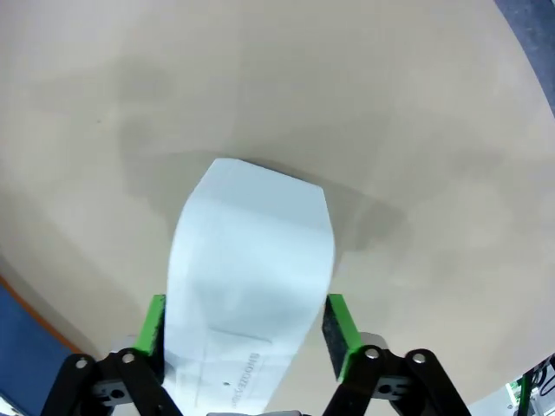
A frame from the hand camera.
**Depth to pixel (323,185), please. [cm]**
The camera is 14.5 centimeters from pixel (323,185).

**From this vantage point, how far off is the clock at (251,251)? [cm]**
Close to 8.6 centimeters.

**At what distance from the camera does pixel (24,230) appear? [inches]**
It's about 7.1 inches away.

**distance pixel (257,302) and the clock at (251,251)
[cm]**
About 1.5 centimeters, straight-line.

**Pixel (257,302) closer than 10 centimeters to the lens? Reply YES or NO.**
YES.

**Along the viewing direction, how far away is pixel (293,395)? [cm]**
23.5 centimeters, roughly.

